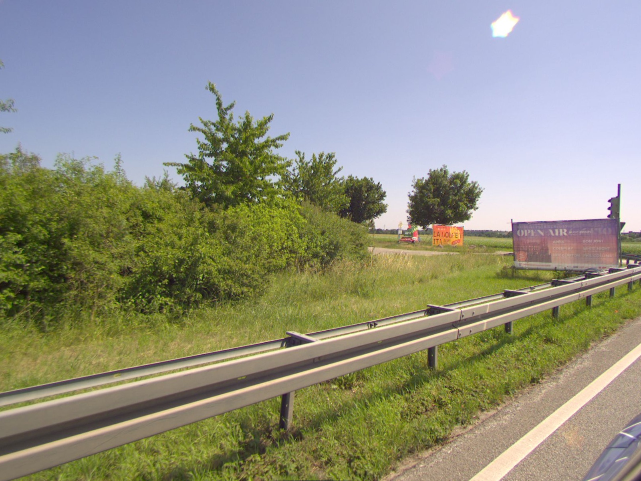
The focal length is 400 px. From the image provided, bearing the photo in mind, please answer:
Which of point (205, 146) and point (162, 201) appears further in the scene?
point (205, 146)

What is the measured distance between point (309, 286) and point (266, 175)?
618 centimetres

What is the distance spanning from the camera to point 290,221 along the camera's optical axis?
13888 mm

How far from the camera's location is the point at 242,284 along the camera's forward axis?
8662mm

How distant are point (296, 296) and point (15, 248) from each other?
529 centimetres

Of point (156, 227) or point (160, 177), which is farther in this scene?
point (160, 177)

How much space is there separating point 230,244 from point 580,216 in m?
12.4

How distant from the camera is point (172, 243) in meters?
7.61

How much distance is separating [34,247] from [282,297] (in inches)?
186

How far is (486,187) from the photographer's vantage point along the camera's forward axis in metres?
57.7

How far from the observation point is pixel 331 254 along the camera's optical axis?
47.2ft

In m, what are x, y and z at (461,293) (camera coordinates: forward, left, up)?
(11.24, -3.95, -1.42)

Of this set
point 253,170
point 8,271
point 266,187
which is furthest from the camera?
point 266,187

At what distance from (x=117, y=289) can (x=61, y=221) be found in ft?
5.57

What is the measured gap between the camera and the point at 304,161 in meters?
22.7

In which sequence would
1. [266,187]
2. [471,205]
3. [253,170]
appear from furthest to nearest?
[471,205]
[266,187]
[253,170]

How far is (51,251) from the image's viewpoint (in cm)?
678

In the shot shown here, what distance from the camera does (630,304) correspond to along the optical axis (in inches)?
338

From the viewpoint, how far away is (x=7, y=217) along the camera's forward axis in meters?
6.15

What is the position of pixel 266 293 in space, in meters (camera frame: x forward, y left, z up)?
(9.38, 1.27, -1.20)

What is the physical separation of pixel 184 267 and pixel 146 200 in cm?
223

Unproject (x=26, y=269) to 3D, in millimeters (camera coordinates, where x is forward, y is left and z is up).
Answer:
(6267, 4692, -451)
